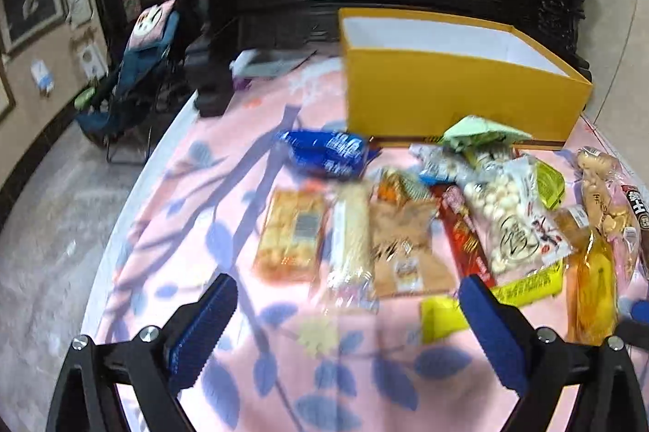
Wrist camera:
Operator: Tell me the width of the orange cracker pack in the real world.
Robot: 1.9 inches
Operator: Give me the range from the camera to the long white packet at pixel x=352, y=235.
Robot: 8.6 inches
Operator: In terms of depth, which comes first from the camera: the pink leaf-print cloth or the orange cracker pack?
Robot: The pink leaf-print cloth
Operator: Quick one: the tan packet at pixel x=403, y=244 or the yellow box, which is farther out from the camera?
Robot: The yellow box
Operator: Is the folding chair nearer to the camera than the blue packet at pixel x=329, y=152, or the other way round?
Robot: The blue packet
